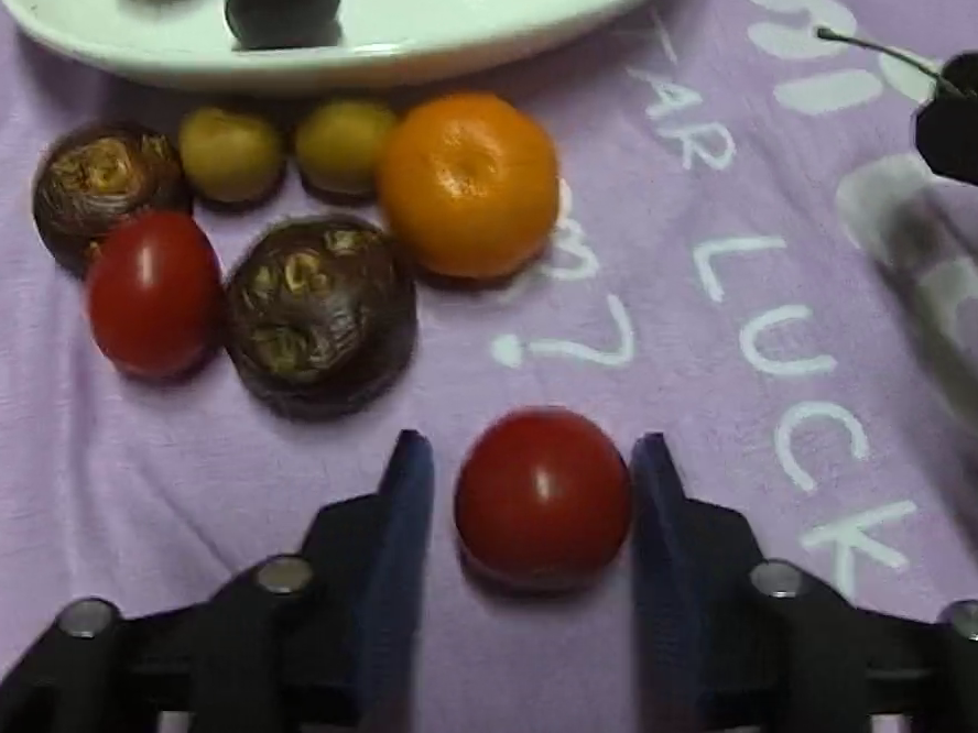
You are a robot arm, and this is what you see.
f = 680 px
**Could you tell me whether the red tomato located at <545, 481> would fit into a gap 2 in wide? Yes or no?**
Yes

